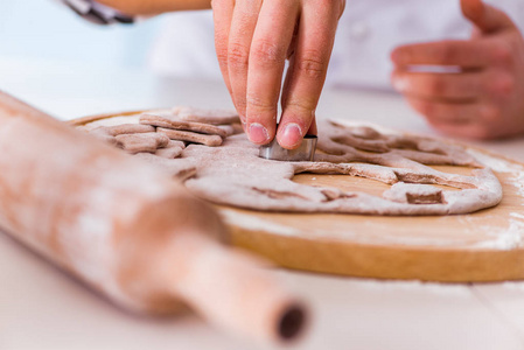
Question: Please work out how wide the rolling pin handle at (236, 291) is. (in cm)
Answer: 3.1 centimeters

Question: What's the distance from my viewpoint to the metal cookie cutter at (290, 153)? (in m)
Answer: 0.560 meters

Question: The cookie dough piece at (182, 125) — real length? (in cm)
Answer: 6.1 centimeters

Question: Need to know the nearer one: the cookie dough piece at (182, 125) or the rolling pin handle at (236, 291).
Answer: the rolling pin handle

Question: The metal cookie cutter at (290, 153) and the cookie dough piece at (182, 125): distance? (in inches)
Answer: 3.2 inches

